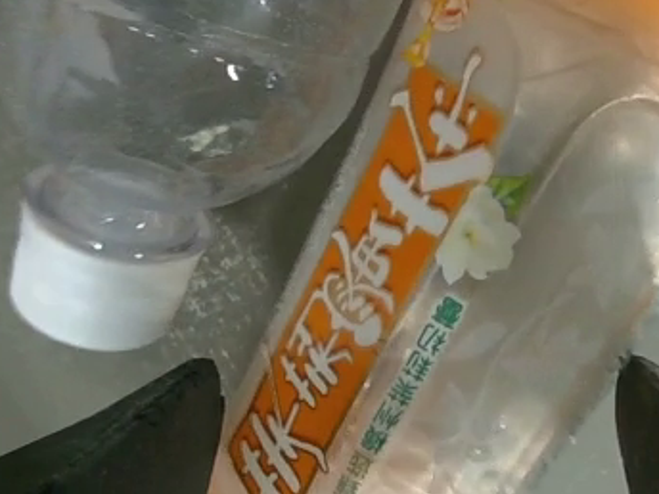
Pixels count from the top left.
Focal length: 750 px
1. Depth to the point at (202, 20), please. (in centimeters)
~10.3 cm.
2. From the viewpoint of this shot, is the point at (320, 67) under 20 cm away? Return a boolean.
True
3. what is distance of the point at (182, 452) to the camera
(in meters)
~0.130 m.
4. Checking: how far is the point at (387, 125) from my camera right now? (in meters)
~0.105 m.
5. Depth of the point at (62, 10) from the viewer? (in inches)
~3.9 in.
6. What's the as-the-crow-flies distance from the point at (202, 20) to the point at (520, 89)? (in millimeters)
~43 mm.
